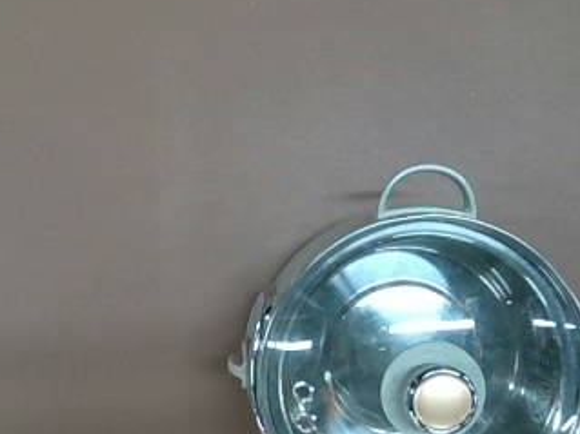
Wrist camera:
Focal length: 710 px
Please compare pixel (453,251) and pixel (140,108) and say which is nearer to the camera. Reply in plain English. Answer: Pixel (453,251) sits closer.
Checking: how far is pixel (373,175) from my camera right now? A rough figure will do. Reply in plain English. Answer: 63cm from the camera.
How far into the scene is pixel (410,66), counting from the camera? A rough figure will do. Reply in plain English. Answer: It's 64cm away.
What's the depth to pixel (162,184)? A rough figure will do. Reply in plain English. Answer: Around 63cm.
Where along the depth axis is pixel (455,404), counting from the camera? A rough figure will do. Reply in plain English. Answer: Its depth is about 44cm.
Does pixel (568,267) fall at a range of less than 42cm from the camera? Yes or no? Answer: No.
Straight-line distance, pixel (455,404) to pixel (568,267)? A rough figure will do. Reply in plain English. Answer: About 25cm, straight-line.
